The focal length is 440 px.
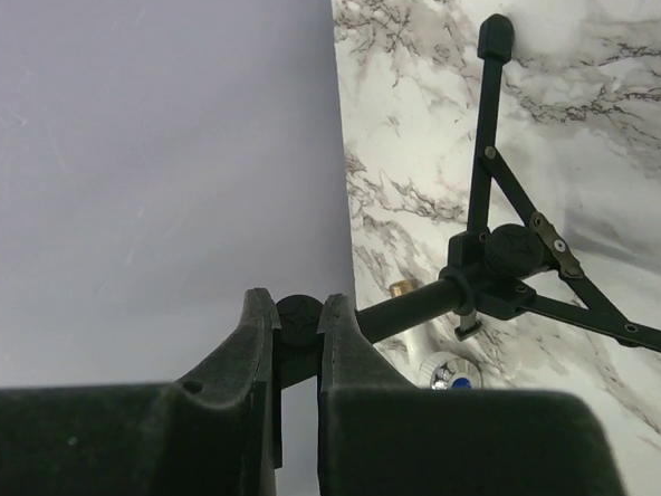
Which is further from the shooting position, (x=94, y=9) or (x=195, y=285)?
(x=195, y=285)

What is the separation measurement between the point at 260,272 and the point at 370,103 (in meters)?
0.22

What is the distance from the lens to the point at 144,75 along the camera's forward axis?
35.7 centimetres

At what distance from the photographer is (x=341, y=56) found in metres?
0.36

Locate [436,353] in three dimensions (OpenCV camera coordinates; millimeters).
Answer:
(79, 79, 329)

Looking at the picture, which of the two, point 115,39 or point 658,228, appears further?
point 115,39

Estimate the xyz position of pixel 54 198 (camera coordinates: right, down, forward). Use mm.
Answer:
(-232, -42, 363)

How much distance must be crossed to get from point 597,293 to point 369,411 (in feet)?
0.59

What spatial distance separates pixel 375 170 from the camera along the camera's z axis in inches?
14.53

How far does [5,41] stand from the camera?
31.1 cm

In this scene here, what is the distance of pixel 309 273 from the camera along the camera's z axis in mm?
506

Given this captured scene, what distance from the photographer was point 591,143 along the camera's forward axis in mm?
190

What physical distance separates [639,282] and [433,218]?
0.14m

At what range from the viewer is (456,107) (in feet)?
0.85

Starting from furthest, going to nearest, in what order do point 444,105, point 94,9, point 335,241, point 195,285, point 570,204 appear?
point 335,241, point 195,285, point 94,9, point 444,105, point 570,204

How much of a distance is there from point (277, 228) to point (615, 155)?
334 mm

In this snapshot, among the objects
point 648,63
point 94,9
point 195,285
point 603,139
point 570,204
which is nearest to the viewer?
point 648,63

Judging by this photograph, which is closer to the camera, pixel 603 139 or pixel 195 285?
pixel 603 139

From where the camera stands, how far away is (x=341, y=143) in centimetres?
45.7

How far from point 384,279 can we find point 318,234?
0.361ft

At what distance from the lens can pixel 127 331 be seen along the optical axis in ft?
1.43

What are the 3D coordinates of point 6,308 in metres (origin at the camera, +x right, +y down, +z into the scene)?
(-0.286, 0.054, 0.380)
